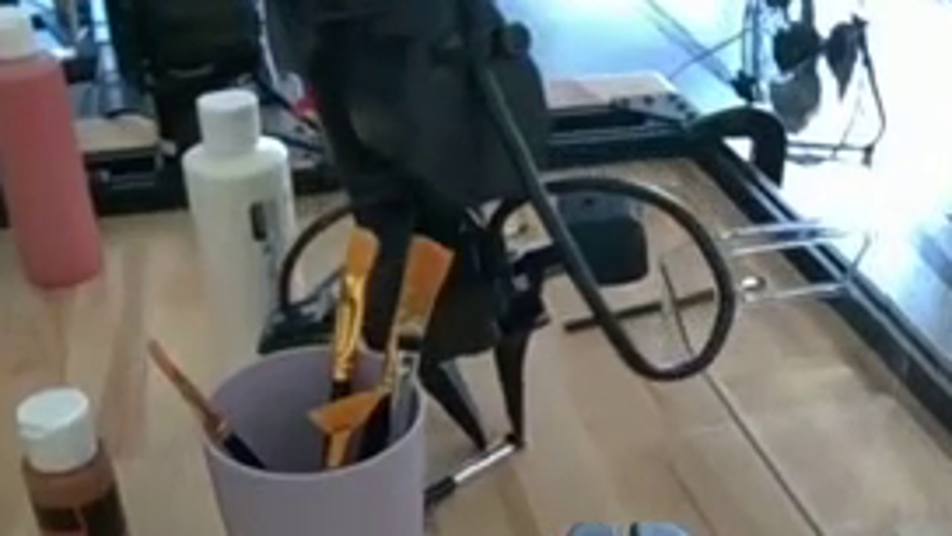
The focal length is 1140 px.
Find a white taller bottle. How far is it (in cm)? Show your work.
Location: (239, 162)
Edge pixels: (198, 237), (291, 219)
Span in pixels = √((291 - 198)² + (237 - 219)²) = 95 px
Actual span ≈ 4.5 cm
Depth = focal length × actual span / span in pixels = 1140 × 4.5 / 95 = 54.0 cm
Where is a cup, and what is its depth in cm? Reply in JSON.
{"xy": [323, 523], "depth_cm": 37.8}
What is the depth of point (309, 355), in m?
0.417
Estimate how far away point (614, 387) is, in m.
0.625
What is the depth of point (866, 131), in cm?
295.9
